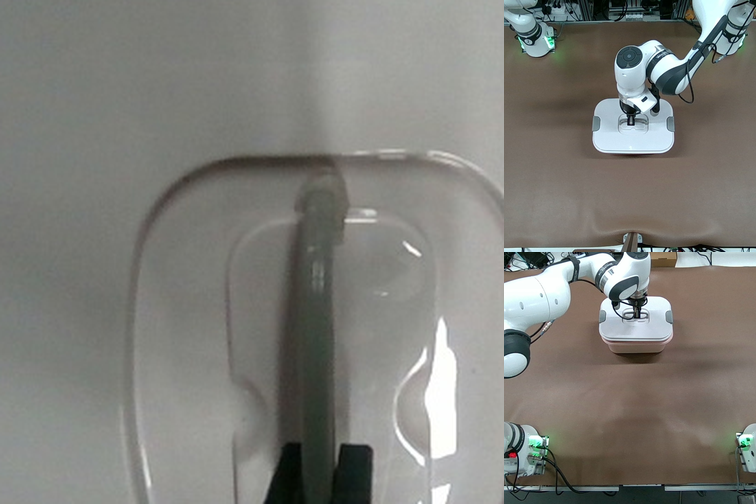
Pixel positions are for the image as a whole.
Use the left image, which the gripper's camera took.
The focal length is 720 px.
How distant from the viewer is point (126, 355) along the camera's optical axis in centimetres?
21.4

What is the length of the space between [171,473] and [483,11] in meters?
0.159

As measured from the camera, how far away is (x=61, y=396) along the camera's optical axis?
0.216 m

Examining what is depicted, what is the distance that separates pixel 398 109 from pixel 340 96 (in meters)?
0.016

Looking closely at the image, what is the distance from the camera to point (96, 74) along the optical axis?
195mm

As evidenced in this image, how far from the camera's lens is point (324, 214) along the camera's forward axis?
0.195 meters

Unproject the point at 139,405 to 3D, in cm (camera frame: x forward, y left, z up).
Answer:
(21.6, 3.2, -4.5)

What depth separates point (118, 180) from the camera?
201mm

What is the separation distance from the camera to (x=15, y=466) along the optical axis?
0.222 metres

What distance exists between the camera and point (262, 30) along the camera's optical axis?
0.187 meters

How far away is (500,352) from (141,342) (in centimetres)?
10.5

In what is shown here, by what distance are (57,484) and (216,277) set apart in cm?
7.9

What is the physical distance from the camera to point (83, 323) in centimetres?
21.2

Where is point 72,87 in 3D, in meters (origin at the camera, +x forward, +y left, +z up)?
(0.196, 0.046, 0.043)

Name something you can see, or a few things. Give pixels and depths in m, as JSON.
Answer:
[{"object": "grey handle", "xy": [313, 332], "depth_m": 0.191}]
